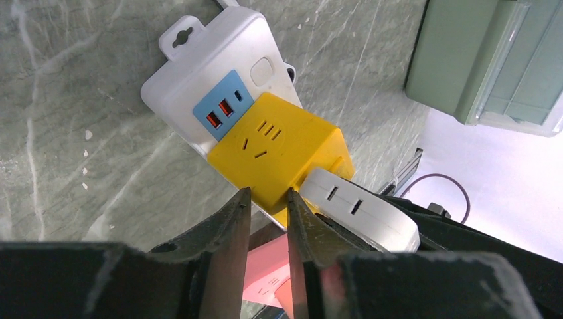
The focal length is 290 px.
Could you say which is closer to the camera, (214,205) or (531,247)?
(214,205)

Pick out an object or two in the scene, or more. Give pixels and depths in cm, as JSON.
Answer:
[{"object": "socket", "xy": [199, 73], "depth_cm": 14.4}]

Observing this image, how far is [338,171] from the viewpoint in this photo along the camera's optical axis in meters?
0.164

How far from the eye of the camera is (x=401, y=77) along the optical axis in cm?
45.7

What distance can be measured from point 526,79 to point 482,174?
0.422 meters

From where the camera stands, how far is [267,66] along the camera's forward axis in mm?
170

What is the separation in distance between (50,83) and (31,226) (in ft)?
0.242

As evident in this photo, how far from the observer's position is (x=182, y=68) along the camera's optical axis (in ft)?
0.483

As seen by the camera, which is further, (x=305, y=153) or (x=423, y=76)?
(x=423, y=76)

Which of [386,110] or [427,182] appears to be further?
[427,182]

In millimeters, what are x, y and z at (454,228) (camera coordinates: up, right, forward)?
(-35, 90, 147)

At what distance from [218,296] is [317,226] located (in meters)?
0.037

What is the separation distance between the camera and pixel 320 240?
82mm

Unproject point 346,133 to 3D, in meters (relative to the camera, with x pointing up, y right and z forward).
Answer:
(0.037, 0.087, 0.383)

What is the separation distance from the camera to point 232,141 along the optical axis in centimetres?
16.5

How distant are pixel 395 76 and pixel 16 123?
441 mm

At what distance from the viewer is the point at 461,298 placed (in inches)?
1.23

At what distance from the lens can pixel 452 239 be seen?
0.144 metres
